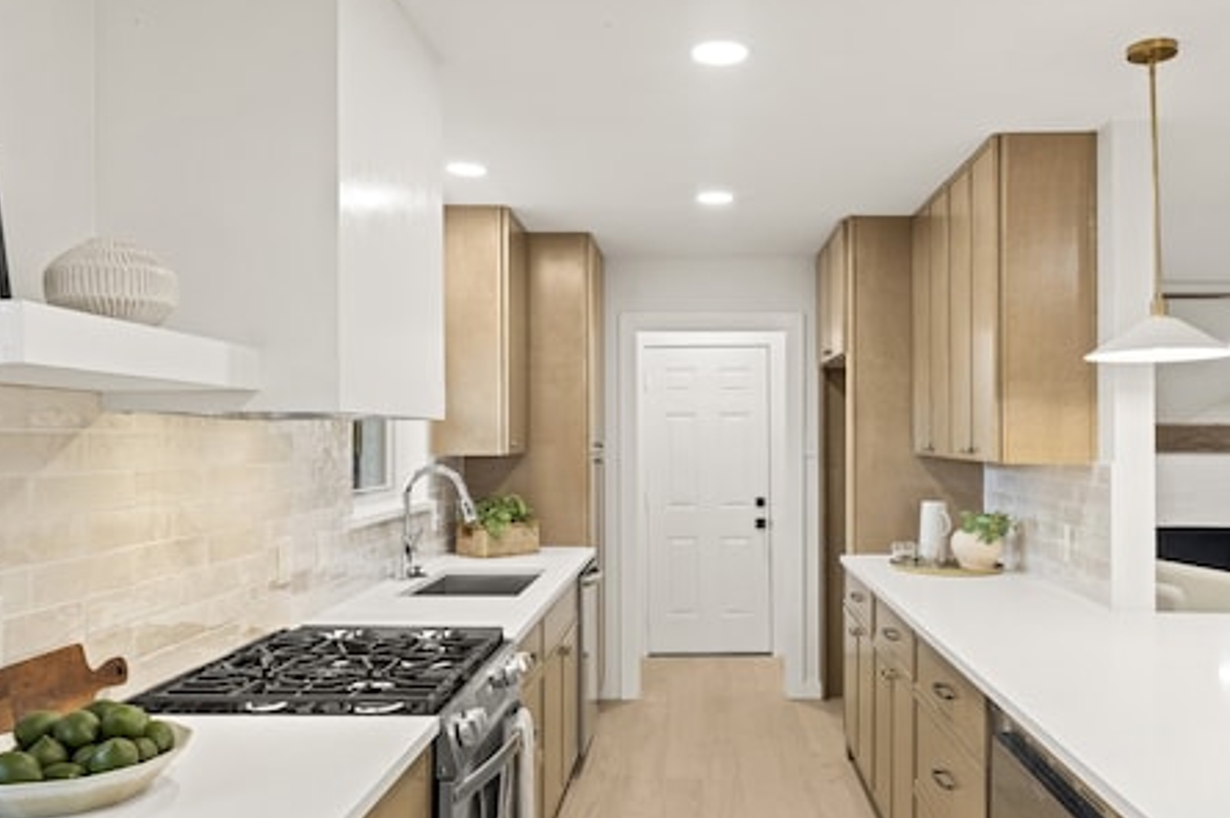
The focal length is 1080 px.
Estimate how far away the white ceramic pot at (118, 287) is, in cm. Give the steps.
Edges: (43, 269), (179, 295)
Physical size: about 21.0 cm
Apparent size = sqrt((179 - 43)^2 + (295 - 269)^2) = 138 px
Depth = focal length * physical size / apparent size = 1080 * 21.0 / 138 = 164.3 cm
